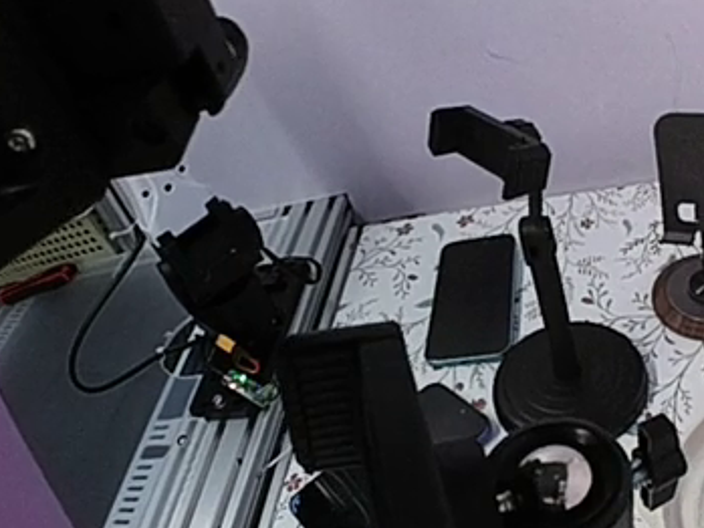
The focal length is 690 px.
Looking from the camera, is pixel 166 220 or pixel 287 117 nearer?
pixel 166 220

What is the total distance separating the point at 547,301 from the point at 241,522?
274 millimetres

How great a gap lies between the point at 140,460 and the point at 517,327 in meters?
0.342

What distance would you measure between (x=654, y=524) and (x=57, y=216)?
14.64 inches

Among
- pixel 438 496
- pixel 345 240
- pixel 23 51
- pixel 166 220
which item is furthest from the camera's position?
pixel 345 240

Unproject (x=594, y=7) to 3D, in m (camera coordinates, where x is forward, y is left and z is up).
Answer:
(0.590, -0.224, 0.245)

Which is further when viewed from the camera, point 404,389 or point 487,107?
point 487,107

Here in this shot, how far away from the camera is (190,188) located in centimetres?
52.6

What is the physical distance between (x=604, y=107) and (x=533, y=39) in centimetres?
10.2

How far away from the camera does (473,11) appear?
0.623 meters

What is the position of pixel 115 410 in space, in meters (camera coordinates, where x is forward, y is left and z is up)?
(0.636, 0.232, -0.140)

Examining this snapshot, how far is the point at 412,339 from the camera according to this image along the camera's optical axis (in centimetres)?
56.9

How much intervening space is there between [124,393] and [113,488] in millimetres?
119

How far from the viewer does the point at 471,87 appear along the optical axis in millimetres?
673

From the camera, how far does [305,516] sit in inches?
18.04

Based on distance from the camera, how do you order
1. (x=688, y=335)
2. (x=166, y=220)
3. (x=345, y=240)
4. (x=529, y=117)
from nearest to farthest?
(x=688, y=335) → (x=166, y=220) → (x=529, y=117) → (x=345, y=240)

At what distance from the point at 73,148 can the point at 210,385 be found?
490 mm

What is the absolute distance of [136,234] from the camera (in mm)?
863

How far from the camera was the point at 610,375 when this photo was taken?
1.464 ft

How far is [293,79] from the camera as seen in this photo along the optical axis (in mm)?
712

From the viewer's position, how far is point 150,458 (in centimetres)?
56.6

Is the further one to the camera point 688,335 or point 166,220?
point 166,220

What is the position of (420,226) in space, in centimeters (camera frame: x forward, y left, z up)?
(69.1, -6.9, 3.8)
